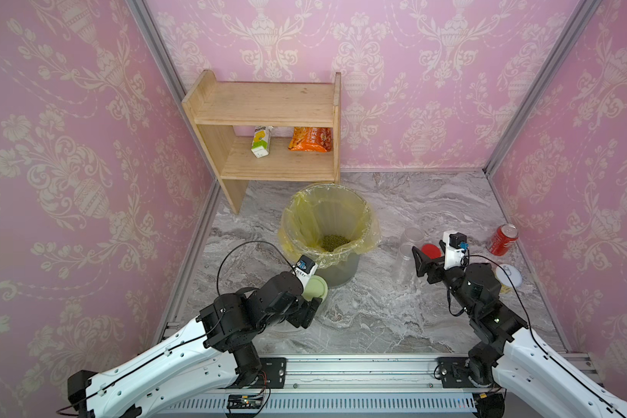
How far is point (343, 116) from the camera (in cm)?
105.4
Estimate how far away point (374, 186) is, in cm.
117.8
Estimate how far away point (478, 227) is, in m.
1.05
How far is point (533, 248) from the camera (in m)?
1.00
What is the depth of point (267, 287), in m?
0.52
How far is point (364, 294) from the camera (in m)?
0.89
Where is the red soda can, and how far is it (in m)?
(505, 236), 0.900 m
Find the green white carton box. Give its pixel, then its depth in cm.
(260, 147), 94.3 cm
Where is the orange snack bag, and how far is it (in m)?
(304, 139), 0.966 m
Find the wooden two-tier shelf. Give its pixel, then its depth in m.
(250, 131), 0.990 m
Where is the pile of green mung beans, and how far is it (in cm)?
(328, 241), 98.5 cm
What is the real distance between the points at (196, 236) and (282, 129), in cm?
52.7
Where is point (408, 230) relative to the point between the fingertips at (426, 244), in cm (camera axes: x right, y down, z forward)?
-2.5, -2.8, 10.8
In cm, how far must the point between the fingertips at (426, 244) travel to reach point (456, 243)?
14.5
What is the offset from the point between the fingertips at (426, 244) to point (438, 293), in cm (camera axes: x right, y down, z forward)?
6.8, 16.8, 9.9
